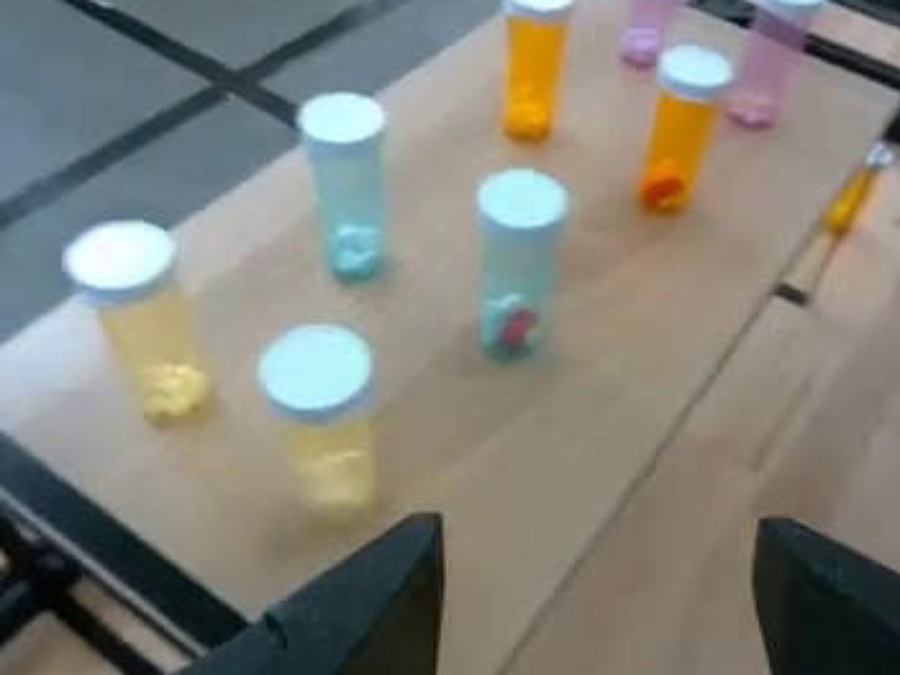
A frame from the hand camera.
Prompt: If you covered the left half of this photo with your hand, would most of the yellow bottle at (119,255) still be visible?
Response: No

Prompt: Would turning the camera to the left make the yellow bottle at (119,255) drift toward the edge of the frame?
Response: No

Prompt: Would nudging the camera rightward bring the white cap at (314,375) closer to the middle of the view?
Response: No

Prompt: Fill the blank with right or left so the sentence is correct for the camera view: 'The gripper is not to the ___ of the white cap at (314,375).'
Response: Left

